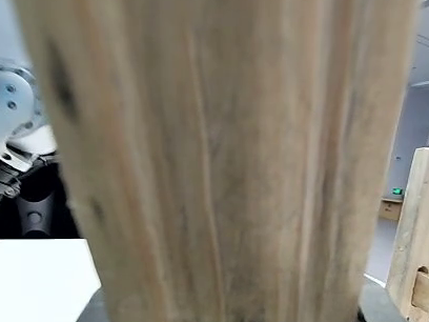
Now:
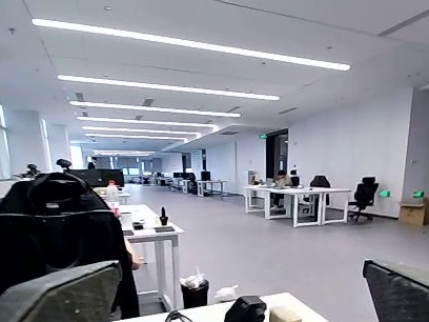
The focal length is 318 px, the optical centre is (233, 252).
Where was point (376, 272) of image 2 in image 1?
on the gripper
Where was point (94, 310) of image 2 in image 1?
on the gripper
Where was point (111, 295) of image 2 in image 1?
on the gripper
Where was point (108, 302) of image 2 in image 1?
on the gripper
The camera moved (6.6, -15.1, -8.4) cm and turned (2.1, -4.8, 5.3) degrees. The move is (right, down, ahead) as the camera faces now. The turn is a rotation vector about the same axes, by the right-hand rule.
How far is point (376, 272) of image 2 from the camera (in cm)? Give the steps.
Match in image 1: it moves with the camera, so can't triangulate
Estimated depth ≈ 9.1 cm
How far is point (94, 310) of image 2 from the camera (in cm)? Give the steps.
Match in image 1: it moves with the camera, so can't triangulate
Estimated depth ≈ 8.5 cm
